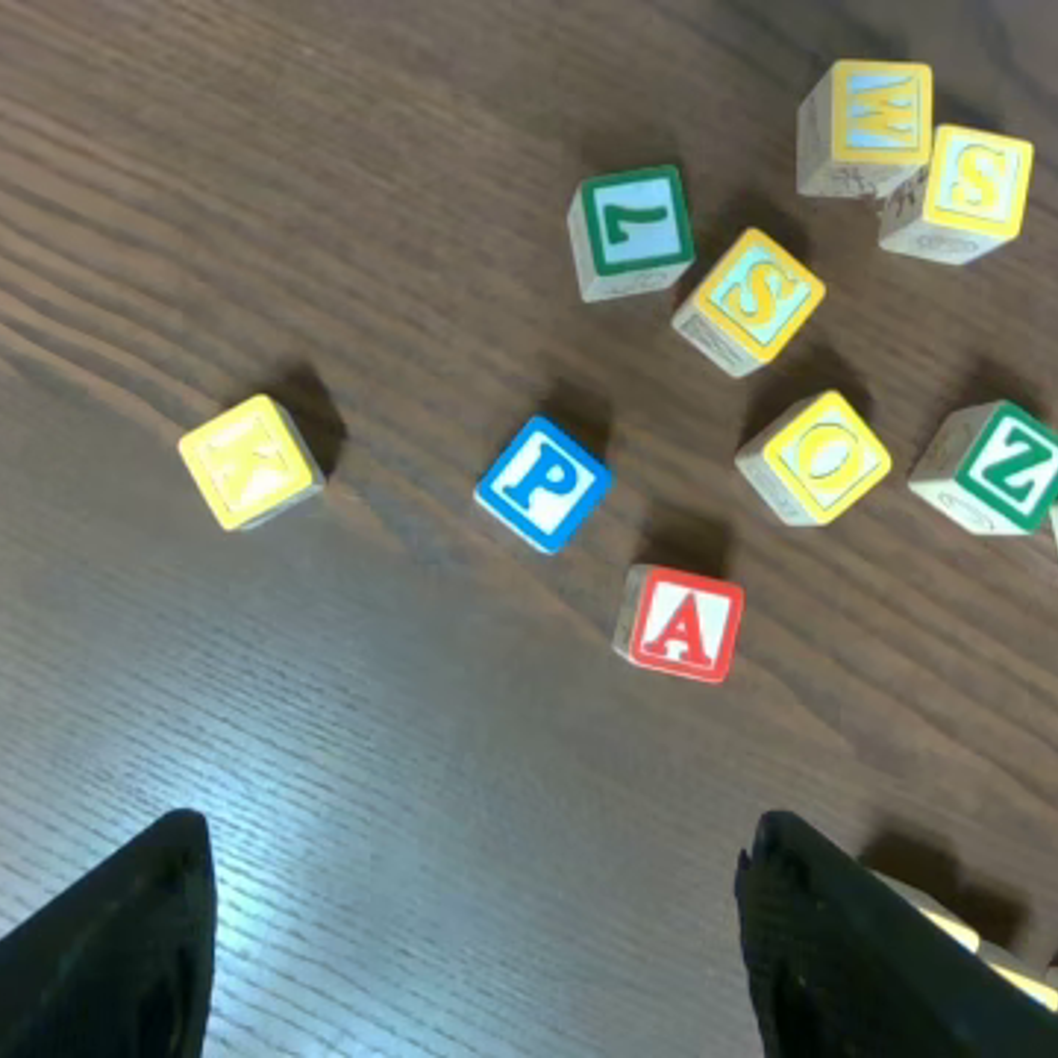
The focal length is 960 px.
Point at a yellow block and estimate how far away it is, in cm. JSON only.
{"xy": [827, 456], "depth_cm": 27.9}
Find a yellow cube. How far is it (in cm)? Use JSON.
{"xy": [753, 298], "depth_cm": 27.9}
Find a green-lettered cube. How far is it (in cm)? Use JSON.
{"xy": [630, 233], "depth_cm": 27.8}
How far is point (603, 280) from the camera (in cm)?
28.2
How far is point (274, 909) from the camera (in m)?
0.31
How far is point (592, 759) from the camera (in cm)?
30.8
